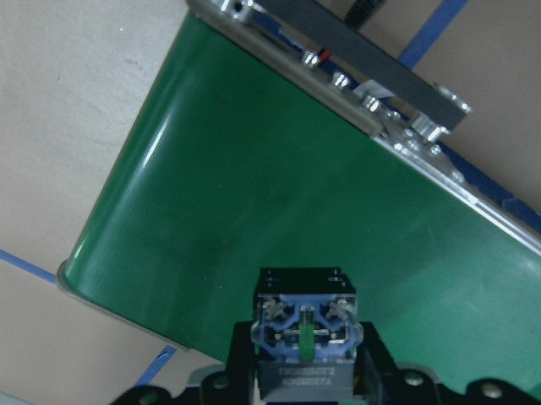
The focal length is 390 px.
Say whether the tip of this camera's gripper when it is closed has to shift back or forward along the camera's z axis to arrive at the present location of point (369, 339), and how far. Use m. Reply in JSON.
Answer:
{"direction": "back", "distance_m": 0.022}

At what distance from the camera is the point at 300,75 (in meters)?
0.139

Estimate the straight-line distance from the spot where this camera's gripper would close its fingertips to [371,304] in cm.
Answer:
4.9

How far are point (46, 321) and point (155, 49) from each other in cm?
25.2

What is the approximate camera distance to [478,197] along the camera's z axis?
168mm

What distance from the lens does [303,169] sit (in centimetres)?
15.9

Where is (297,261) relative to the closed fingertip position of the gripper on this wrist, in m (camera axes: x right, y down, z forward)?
(-0.001, -0.031, 0.022)

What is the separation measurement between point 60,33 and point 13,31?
0.085 feet

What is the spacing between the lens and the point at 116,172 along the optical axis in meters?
0.164

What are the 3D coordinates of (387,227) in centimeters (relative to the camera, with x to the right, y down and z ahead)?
(5.0, 1.1, 17.1)

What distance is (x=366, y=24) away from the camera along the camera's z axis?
7.53 inches

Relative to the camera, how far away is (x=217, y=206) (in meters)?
0.169

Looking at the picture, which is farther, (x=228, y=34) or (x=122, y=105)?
(x=122, y=105)

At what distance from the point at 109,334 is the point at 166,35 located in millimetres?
250

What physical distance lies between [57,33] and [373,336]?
8.35 inches

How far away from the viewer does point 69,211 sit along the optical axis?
0.866 feet

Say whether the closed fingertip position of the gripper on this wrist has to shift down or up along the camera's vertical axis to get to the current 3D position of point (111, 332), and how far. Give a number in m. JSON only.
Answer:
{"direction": "down", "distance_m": 0.051}

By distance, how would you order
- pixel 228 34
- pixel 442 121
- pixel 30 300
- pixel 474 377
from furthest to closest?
pixel 30 300, pixel 474 377, pixel 442 121, pixel 228 34

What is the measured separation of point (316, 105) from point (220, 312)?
0.383 feet

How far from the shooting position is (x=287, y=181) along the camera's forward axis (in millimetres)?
162

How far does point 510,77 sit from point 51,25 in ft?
0.783

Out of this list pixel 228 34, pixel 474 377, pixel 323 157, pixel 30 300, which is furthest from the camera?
pixel 30 300

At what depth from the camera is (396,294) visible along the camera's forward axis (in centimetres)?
19.0

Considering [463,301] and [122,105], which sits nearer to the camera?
[463,301]

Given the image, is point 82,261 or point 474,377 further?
point 474,377

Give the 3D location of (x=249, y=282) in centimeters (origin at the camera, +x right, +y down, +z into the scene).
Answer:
(-1.2, 3.9, 19.0)

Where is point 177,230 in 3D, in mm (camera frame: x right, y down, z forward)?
(-44, 13, 176)
